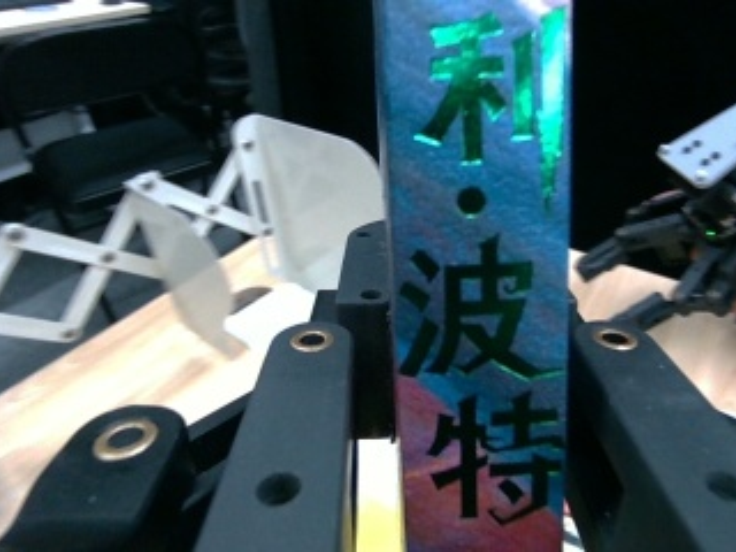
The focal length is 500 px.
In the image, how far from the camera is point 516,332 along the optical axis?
0.209 ft

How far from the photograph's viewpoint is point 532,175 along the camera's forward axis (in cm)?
5.9

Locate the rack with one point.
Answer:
(146, 231)

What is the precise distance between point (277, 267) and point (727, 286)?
1.229 feet

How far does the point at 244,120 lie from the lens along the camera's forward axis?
402 mm

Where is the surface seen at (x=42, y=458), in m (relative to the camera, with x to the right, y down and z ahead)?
(-0.226, 0.127, 0.361)

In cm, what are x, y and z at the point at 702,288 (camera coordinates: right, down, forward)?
(23.3, 0.9, 33.0)

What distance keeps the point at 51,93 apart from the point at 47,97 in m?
0.014

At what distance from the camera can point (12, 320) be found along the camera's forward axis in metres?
0.346

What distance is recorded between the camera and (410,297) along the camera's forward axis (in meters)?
0.064

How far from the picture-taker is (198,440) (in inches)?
2.76

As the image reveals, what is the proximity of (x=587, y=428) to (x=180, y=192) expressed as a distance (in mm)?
372

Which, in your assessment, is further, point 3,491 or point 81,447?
point 3,491

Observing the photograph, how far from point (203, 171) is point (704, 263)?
1264mm

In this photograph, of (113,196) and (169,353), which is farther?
(113,196)

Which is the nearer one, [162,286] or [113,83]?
[113,83]

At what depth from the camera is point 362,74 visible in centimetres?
132.1

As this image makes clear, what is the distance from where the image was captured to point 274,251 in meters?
0.491
